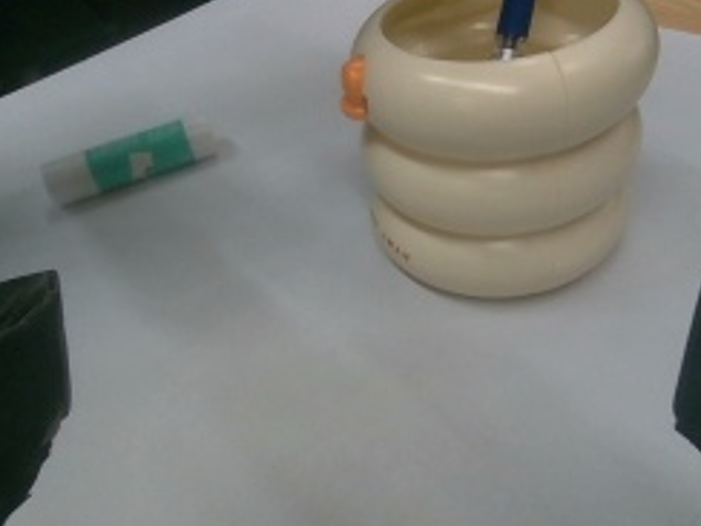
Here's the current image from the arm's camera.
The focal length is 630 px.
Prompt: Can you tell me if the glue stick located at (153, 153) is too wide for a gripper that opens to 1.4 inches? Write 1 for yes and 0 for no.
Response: 0

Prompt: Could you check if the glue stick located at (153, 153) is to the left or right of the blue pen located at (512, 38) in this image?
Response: left

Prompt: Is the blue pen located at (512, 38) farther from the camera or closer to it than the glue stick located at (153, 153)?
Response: closer

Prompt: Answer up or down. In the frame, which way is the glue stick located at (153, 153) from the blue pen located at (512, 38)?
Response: down

